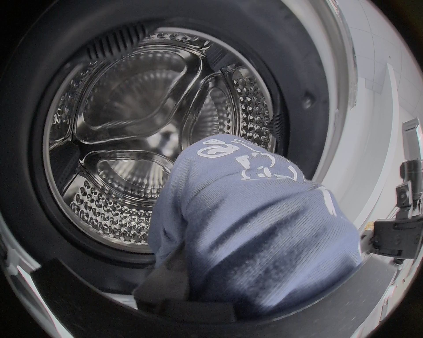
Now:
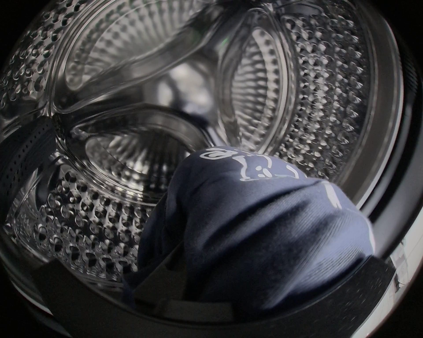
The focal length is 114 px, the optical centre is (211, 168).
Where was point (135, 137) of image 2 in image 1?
[132, 162]
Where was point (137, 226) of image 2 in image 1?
[133, 220]
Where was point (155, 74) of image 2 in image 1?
[147, 131]
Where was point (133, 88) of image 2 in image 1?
[134, 137]
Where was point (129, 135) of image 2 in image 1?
[128, 161]
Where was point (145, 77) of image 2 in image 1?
[141, 132]
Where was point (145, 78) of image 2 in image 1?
[141, 133]
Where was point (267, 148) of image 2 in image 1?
hidden
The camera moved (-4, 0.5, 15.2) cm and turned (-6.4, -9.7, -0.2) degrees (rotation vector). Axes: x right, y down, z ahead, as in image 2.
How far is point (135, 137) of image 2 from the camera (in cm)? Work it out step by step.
Match in image 1: (132, 162)
Lens distortion: too large to triangulate
Depth: about 17.3 cm
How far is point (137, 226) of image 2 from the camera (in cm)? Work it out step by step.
Match in image 1: (133, 220)
Lens distortion: too large to triangulate
Depth: about 19.3 cm
